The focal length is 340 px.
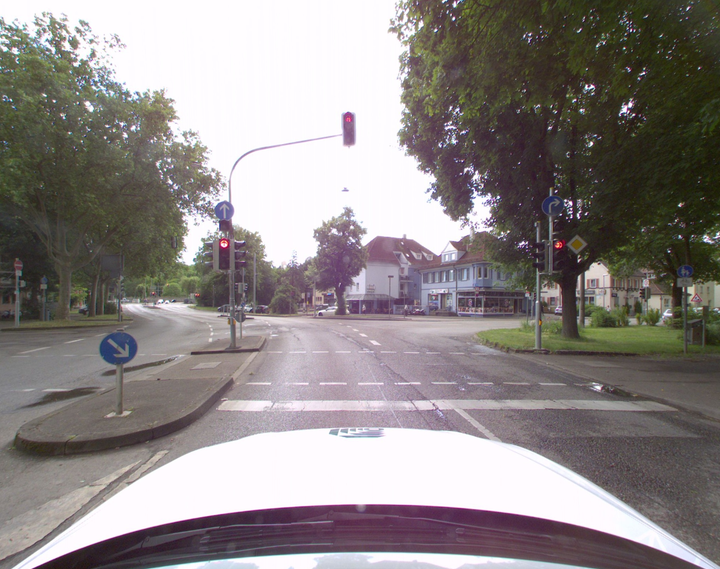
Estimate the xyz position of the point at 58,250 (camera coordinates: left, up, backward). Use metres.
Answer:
(20.26, 2.25, -22.26)

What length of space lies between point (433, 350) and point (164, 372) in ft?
25.0

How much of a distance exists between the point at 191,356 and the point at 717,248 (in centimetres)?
3590

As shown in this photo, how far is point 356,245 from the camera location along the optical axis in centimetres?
3482

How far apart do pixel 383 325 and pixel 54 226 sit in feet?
91.3

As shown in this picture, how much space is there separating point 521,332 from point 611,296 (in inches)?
1656

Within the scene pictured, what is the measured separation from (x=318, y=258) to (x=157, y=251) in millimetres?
15877

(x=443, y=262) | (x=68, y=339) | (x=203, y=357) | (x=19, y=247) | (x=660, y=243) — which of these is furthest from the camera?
(x=443, y=262)

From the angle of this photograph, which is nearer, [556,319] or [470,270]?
[556,319]

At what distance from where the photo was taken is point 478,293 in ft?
136

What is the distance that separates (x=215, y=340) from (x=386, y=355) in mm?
7024

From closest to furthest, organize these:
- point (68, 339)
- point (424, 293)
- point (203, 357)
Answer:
point (203, 357) → point (68, 339) → point (424, 293)

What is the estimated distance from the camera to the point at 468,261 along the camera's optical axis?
45.4 m

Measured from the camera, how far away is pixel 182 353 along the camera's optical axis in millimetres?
10455

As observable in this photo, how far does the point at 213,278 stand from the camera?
70.1m

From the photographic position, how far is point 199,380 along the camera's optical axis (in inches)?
231

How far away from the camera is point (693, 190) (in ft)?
29.5

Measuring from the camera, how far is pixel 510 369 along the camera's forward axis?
7825 mm

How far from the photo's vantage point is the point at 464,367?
7.91 metres

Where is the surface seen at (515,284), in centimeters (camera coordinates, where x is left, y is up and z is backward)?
(-702, -2, -1537)

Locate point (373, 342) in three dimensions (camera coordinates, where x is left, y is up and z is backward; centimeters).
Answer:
(-49, -217, -1252)

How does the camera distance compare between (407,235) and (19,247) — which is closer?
(19,247)
